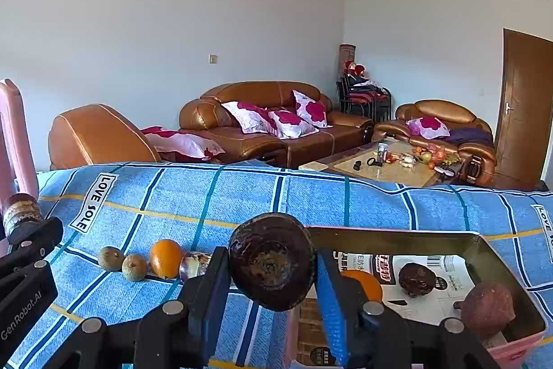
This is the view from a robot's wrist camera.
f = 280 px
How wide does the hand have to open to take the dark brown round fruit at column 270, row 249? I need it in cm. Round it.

~3 centimetres

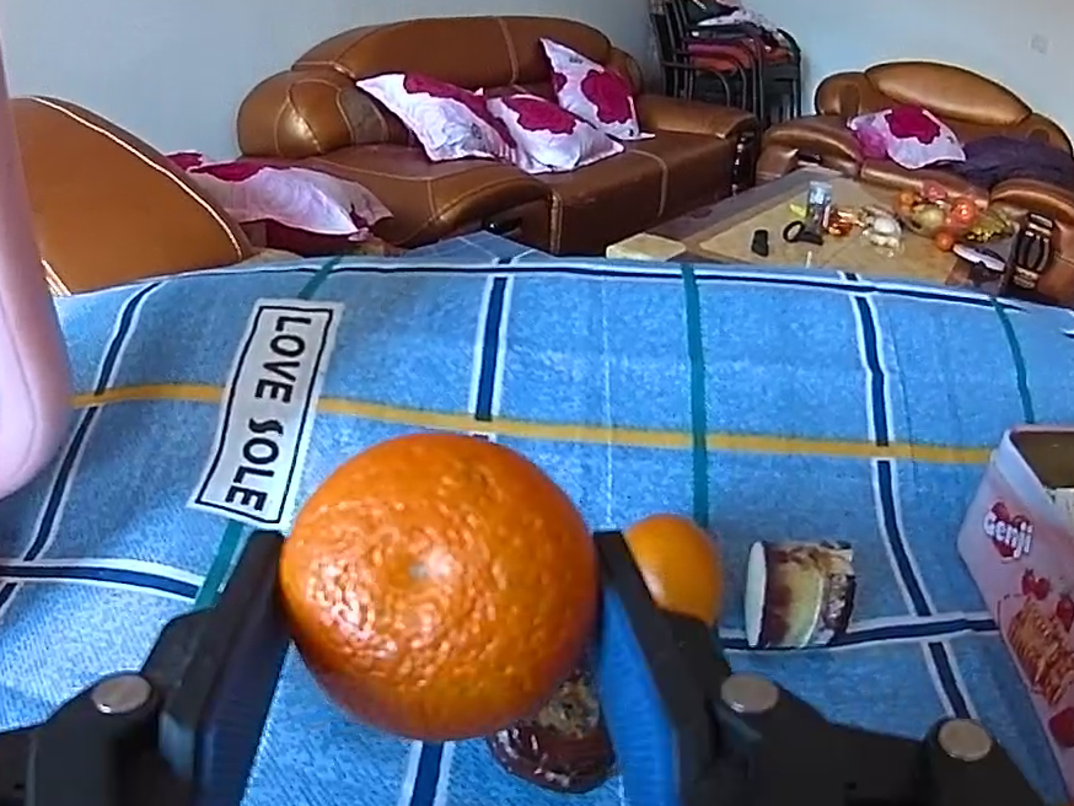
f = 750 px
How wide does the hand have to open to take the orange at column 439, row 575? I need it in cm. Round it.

~4 centimetres

